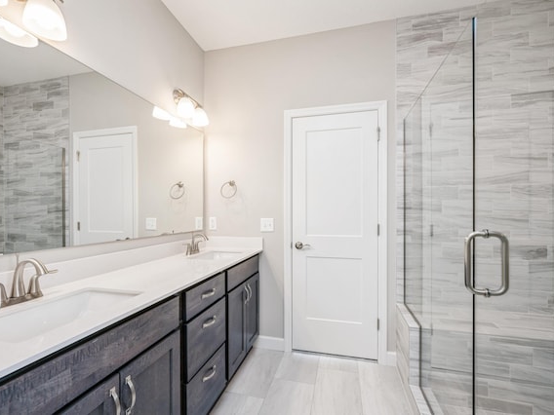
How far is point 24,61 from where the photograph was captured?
1142 mm

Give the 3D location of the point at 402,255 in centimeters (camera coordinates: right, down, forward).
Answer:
(101, 39, 212)

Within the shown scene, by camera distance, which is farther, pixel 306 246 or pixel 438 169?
pixel 306 246

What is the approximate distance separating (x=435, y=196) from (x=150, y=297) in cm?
172

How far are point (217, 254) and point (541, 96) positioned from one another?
103 inches

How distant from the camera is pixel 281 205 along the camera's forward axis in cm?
234

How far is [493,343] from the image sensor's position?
1.41 m

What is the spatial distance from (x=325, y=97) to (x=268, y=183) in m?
0.89

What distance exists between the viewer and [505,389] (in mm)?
1381

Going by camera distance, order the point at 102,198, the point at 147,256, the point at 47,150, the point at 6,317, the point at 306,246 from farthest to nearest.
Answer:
1. the point at 306,246
2. the point at 147,256
3. the point at 102,198
4. the point at 47,150
5. the point at 6,317

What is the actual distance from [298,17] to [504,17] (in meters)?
1.46

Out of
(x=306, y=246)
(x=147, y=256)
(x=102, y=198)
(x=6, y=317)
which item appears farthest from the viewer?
(x=306, y=246)

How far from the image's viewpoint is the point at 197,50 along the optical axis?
2.45 m

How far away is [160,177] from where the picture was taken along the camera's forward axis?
197 cm

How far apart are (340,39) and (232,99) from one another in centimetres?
108

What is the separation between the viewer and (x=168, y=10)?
2034 mm

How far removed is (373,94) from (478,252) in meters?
1.48

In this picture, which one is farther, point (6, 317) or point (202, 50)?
point (202, 50)

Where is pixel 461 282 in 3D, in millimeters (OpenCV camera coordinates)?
(922, 372, 1305)

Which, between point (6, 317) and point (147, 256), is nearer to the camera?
point (6, 317)

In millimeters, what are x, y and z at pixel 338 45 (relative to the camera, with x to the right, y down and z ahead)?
(528, -1387, 2229)

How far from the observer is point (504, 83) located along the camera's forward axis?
1713 mm

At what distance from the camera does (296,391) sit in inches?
70.2
